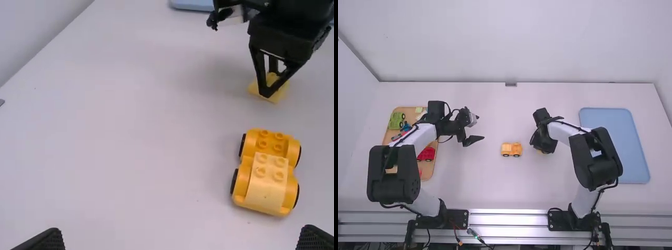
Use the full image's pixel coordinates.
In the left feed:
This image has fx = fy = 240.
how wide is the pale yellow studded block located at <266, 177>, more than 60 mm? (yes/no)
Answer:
No
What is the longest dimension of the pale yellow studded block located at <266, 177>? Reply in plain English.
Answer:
That's around 53 mm.
